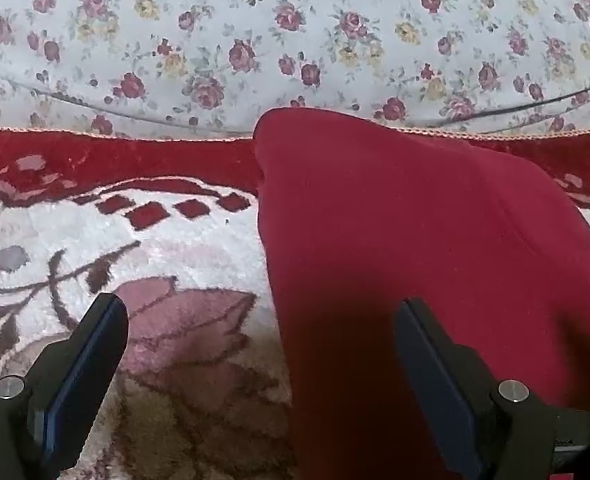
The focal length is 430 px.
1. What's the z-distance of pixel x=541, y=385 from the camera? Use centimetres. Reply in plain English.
Looks like 14.5 centimeters.
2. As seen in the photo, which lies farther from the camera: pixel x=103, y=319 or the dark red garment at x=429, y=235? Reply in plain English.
The dark red garment at x=429, y=235 is the more distant one.
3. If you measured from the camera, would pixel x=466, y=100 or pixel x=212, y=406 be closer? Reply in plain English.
Pixel x=212, y=406 is nearer.
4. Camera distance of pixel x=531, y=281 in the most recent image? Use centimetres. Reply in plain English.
Estimated at 18.2 centimeters.
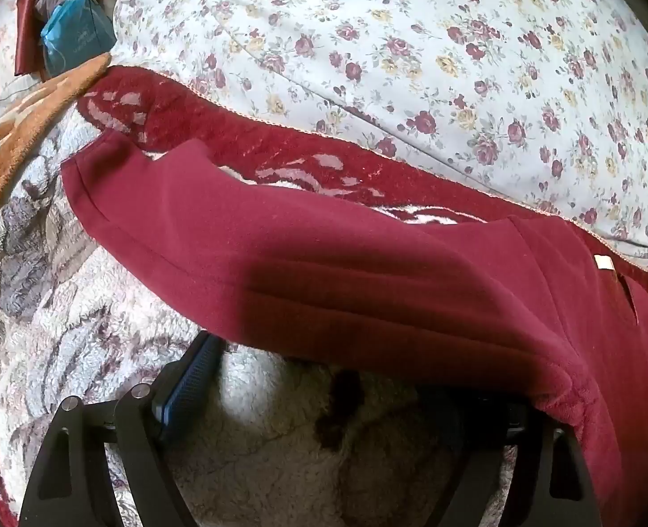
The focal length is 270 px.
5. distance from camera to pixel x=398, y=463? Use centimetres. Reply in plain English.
That's 7.7 centimeters.
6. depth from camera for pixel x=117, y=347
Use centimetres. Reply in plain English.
I'd estimate 10.1 centimeters.
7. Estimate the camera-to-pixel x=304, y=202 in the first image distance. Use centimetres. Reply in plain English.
20.1 centimeters, roughly.
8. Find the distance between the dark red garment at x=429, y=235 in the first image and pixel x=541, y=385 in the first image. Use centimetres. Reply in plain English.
Around 8.6 centimeters.
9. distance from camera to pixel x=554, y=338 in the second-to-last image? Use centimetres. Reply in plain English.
About 16.0 centimeters.
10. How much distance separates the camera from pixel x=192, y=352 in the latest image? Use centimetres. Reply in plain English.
Somewhere near 9.0 centimeters.
